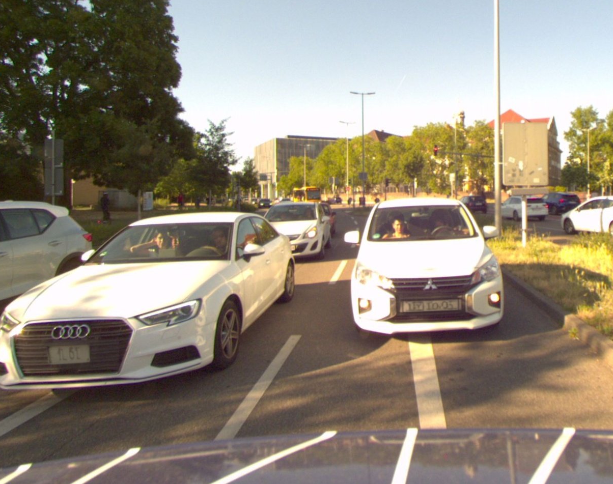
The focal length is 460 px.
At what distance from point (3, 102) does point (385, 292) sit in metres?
34.0

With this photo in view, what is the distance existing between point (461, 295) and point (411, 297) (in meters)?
0.49

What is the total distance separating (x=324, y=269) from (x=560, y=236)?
1083 cm

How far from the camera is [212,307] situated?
4.52 meters

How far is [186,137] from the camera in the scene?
1439 inches

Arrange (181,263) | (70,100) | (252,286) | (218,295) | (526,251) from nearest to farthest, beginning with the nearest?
(218,295) < (252,286) < (181,263) < (526,251) < (70,100)

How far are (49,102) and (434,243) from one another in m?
28.1

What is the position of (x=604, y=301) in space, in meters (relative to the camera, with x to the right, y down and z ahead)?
(4.25, 0.88, 5.92)

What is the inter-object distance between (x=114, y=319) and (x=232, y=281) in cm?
120

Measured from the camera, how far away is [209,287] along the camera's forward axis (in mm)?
4726

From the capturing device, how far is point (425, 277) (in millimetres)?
4565

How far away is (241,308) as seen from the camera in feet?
16.8

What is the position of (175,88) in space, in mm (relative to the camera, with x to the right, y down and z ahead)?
(-9645, -12195, 38875)

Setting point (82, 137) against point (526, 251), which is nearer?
point (526, 251)

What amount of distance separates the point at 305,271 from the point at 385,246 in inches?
182

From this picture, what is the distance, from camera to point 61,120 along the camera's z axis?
33.5m

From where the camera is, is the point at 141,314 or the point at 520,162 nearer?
the point at 141,314

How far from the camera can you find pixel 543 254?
1035 centimetres

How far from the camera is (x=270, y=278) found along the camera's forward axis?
631cm

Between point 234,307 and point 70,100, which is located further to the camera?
point 70,100

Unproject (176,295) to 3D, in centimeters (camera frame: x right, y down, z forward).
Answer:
(-105, 45, 451)

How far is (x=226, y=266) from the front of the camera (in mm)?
5150

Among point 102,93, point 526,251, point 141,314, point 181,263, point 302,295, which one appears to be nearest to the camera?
point 141,314
